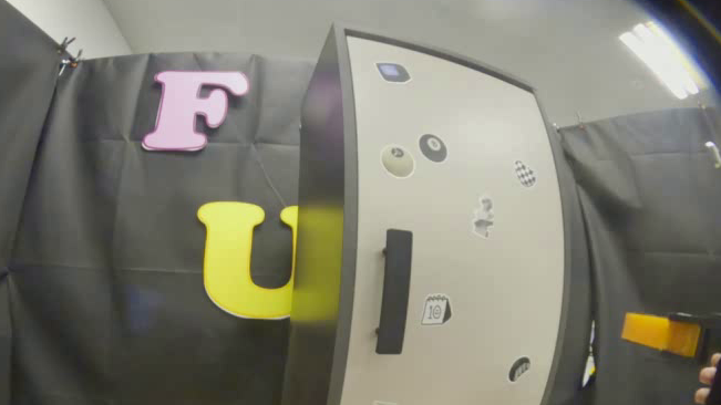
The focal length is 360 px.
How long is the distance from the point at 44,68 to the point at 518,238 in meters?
1.321

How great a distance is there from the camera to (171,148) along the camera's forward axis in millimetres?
872

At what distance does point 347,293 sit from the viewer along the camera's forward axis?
1.257 feet

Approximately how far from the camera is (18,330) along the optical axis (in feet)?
1.628

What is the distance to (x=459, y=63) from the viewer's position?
53.5 centimetres

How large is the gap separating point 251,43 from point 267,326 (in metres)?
2.557

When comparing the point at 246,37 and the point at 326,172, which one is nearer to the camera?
the point at 326,172

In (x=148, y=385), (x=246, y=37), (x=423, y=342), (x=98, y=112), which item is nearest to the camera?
(x=423, y=342)

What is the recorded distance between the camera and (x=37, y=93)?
694mm

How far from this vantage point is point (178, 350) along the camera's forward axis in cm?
68.9

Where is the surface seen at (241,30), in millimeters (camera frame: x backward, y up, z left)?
(-2368, 1571, 736)

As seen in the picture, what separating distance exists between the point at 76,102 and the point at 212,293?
80.1 centimetres

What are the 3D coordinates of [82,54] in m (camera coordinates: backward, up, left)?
(-0.934, 0.732, 0.923)

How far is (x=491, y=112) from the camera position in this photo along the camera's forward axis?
523mm

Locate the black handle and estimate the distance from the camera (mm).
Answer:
[393,291], 348 mm

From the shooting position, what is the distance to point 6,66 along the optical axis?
545mm

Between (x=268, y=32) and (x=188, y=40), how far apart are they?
65.6 cm

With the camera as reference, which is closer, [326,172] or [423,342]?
[423,342]
